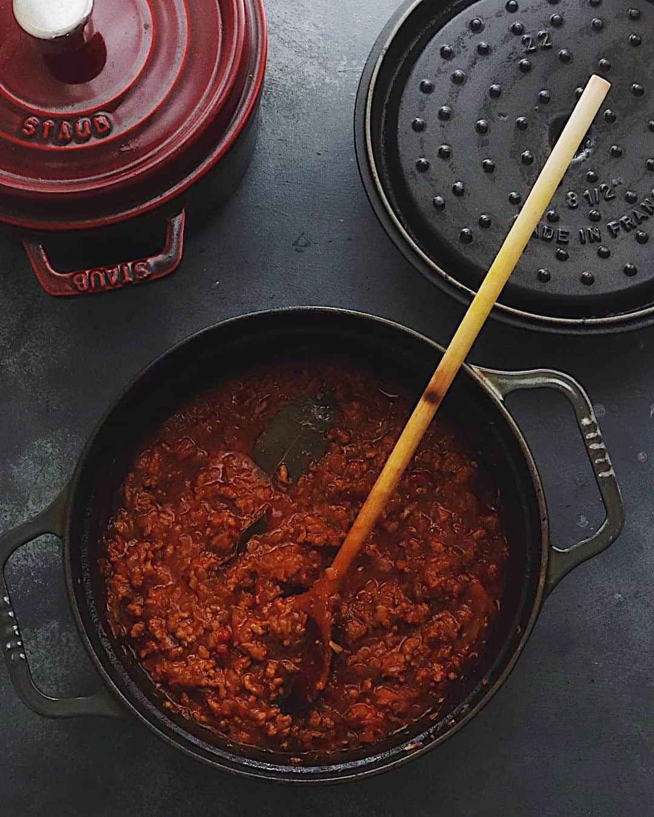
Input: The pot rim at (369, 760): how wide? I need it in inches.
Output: around 8.8 in
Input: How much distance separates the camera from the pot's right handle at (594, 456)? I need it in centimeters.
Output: around 64.2 cm
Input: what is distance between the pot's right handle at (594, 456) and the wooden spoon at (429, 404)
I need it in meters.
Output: around 0.080 m
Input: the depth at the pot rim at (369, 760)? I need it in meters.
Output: around 0.673 m
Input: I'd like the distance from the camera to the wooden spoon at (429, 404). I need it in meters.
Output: around 0.645 m
